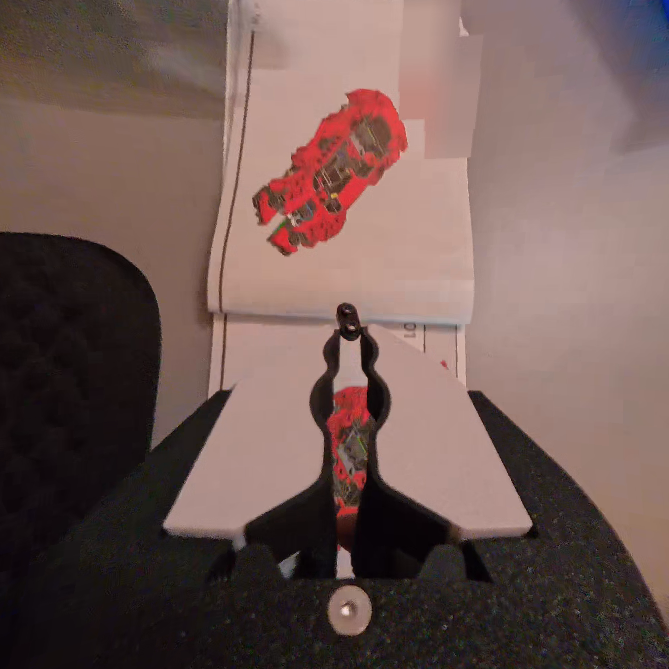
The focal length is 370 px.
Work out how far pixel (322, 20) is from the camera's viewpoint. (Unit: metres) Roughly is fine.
Estimated at 0.22 m.
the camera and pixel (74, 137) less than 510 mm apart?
yes
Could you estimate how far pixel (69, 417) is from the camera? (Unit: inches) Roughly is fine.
It's 6 in away.
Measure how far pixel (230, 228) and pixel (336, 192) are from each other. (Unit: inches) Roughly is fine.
The distance is about 2 in.
